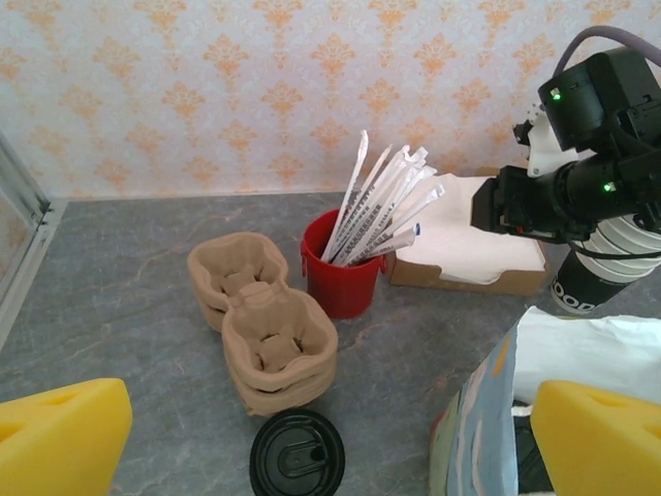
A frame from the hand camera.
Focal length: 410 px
Q: quick q: the paper bag located at (477, 419) under 0.63 meters from the cam?
A: Yes.
Q: Check which of the black lid located at (297, 457) and the surface at (585, 329) is farther from the camera.
A: The black lid located at (297, 457).
Q: Find the distance between the surface at (81, 87) and the camera. Give it in meters.
A: Approximately 0.555 meters.
Q: dist the surface at (214, 265) to the paper bag located at (477, 419), in meters?
A: Approximately 0.344 meters.
Q: i need the depth for the surface at (455, 196)
Give it in meters.
A: Approximately 0.642 meters.
